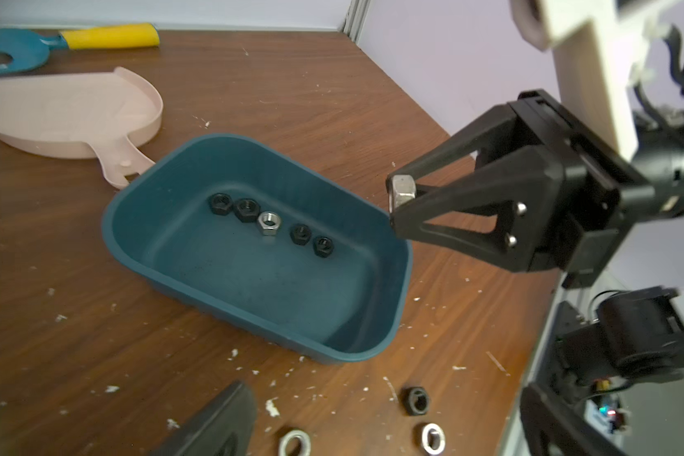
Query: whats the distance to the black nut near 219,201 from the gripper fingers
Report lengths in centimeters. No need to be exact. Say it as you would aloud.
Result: twenty-nine centimetres
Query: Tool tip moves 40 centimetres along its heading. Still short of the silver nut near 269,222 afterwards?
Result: nope
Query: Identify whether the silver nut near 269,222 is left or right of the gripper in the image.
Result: left
